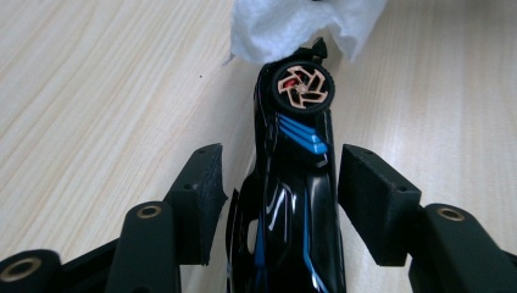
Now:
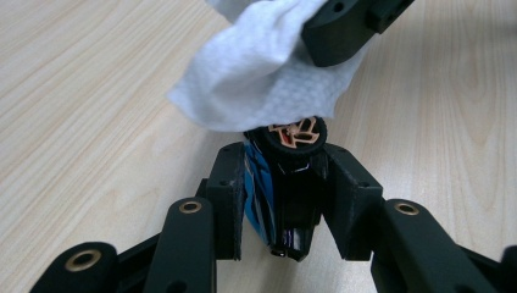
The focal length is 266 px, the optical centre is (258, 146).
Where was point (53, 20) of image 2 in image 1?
[22, 44]
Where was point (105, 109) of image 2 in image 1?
[98, 164]
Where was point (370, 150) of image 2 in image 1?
hidden
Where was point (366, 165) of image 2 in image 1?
hidden
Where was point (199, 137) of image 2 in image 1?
hidden
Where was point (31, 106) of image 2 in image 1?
[17, 167]
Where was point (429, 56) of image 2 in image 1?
[473, 56]
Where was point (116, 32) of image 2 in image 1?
[96, 55]
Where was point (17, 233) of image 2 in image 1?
out of view
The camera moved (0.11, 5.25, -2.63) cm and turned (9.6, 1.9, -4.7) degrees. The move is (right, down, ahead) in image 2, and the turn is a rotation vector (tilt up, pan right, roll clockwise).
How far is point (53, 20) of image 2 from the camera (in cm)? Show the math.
Same point in image 1: (22, 44)
Lens distortion: small
Corrected for the turn = (22, 44) rotated by (-9.6, -1.9, 4.7) degrees = (27, 72)
Disparity in y = 72 − 20 = 52 px
Pixels from centre = 72 − 146 = -74 px
Depth = (focal length × move down − pixels from centre × move ahead) / disparity = (266 × 5.25 − (-74) × (-2.63)) / 52 = (1396.5 − 194.62) / 52 = 1201.88 / 52 = 23.1 cm
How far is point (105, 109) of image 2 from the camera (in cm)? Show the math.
Same point in image 1: (98, 164)
Lens distortion: small
Corrected for the turn = (98, 164) rotated by (-9.6, -1.9, 4.7) degrees = (79, 196)
Disparity in y = 196 − 109 = 87 px
Pixels from centre = 196 − 146 = 50 px
Depth = (focal length × move down − pixels from centre × move ahead) / disparity = (266 × 5.25 − 50 × (-2.63)) / 87 = (1396.5 − (-131.5)) / 87 = 1528 / 87 = 17.6 cm
